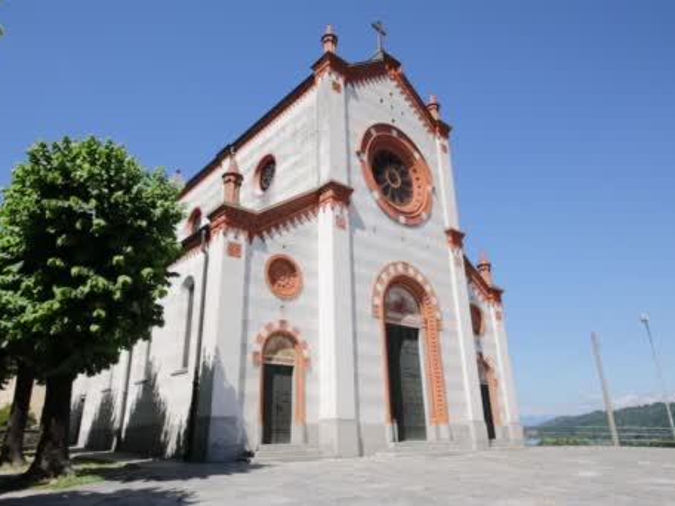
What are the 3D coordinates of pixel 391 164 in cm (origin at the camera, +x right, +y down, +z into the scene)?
(286, -470, 2439)

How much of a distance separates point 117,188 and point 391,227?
42.4 ft

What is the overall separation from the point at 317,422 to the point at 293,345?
2904 millimetres

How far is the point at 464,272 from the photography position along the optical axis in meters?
24.6

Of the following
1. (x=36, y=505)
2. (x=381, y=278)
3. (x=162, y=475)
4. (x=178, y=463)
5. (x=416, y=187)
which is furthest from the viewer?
(x=416, y=187)

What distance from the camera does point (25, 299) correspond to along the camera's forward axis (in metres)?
11.2

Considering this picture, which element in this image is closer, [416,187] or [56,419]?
[56,419]

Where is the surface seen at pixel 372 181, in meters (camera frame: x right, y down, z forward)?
(1.64, -3.43, 21.78)

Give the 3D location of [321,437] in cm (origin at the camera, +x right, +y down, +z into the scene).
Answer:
(-56, 658, 1628)

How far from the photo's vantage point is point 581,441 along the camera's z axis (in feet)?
85.2

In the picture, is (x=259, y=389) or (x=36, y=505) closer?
(x=36, y=505)

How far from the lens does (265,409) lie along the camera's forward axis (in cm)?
1591

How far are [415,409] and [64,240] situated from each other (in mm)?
15446

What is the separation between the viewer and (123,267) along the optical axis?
1172cm

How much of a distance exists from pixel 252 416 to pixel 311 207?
345 inches

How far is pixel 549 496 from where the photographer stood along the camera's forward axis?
342 inches

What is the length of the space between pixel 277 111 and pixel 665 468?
2096 cm

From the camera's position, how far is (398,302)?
2138cm

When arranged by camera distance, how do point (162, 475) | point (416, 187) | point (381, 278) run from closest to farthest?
point (162, 475)
point (381, 278)
point (416, 187)

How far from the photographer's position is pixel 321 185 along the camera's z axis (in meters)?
19.5

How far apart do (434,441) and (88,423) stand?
1932 centimetres

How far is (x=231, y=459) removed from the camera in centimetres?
1422
